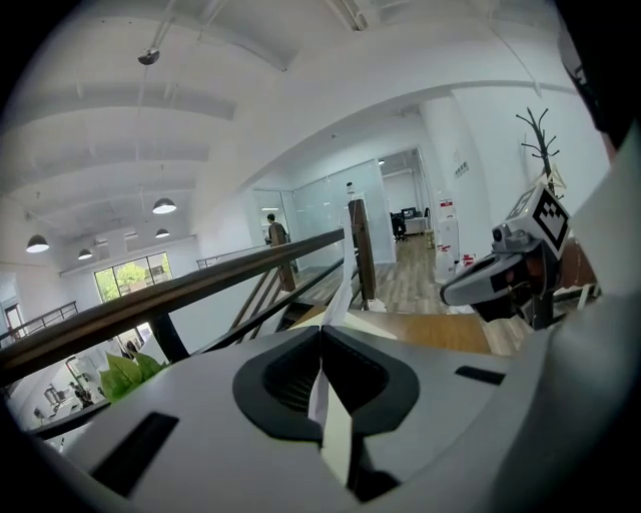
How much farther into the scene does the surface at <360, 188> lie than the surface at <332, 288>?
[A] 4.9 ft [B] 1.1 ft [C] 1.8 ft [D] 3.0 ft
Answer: C
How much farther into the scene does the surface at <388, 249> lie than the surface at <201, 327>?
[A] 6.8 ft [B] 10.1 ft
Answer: A
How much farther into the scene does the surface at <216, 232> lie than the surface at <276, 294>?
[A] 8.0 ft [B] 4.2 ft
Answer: B
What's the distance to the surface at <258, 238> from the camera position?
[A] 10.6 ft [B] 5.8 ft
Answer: A
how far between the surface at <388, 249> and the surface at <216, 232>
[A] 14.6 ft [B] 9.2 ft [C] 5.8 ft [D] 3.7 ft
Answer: A
